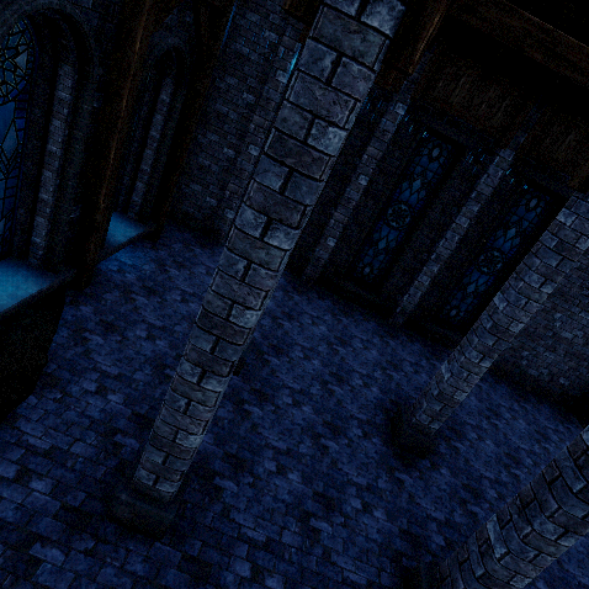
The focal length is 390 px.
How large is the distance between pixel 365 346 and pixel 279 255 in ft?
25.3

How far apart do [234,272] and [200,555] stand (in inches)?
147

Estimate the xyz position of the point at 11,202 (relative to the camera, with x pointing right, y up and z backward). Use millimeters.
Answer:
(-4261, 1409, -6117)

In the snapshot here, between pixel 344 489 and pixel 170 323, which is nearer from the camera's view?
pixel 344 489

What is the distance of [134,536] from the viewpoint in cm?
485

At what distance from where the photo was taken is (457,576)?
15.9ft

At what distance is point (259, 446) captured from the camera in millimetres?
6551

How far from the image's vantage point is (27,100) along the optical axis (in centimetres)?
542

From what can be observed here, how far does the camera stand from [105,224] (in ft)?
25.5

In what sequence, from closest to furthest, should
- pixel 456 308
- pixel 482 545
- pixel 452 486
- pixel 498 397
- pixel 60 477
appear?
pixel 482 545
pixel 60 477
pixel 452 486
pixel 498 397
pixel 456 308

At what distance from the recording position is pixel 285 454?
6.64 m

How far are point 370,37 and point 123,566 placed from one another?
558 cm

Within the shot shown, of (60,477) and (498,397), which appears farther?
(498,397)

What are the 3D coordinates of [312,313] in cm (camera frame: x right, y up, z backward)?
(50, -49, -1070)

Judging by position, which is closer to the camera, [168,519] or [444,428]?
[168,519]

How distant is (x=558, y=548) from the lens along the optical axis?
4.14 m

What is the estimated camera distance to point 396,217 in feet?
36.3

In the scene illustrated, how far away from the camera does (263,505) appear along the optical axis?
5.77m

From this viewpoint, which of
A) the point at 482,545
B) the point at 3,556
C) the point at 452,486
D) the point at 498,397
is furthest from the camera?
the point at 498,397

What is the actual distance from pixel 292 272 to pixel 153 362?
5894 millimetres

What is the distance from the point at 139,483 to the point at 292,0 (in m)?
4.89

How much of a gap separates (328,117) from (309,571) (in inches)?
216

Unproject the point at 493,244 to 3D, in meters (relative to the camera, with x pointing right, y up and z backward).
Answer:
(5.71, 1.45, -10.95)
